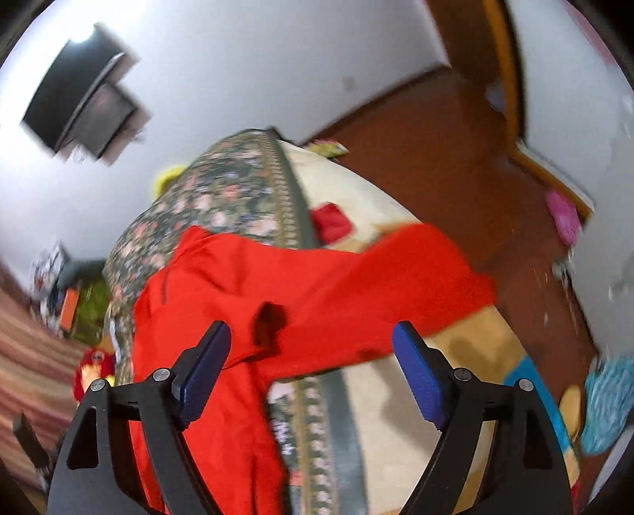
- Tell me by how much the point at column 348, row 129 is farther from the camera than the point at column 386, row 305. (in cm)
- 114.4 centimetres
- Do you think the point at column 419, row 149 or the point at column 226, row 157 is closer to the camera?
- The point at column 226, row 157
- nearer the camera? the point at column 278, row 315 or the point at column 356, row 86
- The point at column 278, row 315
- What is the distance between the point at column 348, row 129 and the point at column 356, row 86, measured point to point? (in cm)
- 32.7 centimetres
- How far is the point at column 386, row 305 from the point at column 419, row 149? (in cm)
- 108.8 centimetres
